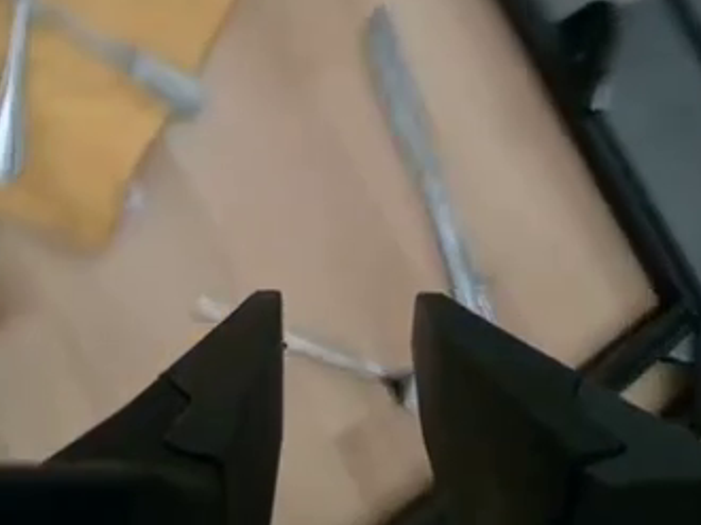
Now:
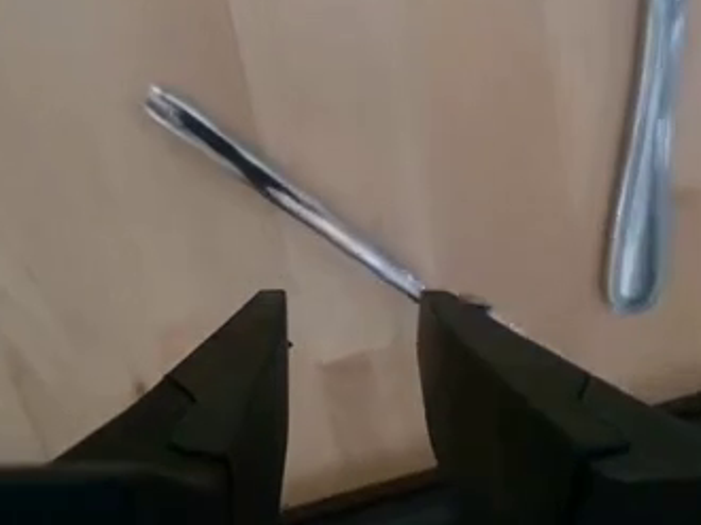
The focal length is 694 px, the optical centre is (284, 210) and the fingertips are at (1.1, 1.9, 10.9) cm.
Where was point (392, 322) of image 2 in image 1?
[366, 399]
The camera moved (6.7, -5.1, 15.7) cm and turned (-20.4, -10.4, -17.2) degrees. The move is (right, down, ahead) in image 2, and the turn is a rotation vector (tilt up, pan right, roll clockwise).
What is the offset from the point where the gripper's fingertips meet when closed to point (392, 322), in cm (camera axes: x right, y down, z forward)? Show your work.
In image 1: (366, 399)
Lens distortion: small
Without the rotation = (366, 399) rotated by (20.4, 10.4, 17.2) degrees = (468, 187)
Shift in y = 187 - 322 = -135 px
Pixels from centre = 187 - 210 = -23 px
Depth = (focal length * move down - pixels from centre * move ahead) / shift = (694 * (-5.1) - (-23) * 15.7) / (-135) = (-3539.4 - (-361.1)) / (-135) = -3178.3 / (-135) = 23.5 cm
Right of the camera = (x - centre x) * depth / focal length = (392 - 284) * 23.5 / 694 = 3.7 cm
Down from the camera = (y - centre y) * depth / focal length = (322 - 210) * 23.5 / 694 = 3.8 cm
Offset = (right, down, depth) - fingertips = (3.7, 3.8, 23.5) - (1.1, 1.9, 10.9) = (2.6, 1.9, 12.6) cm
Would the fingertips close on that exact spot? no
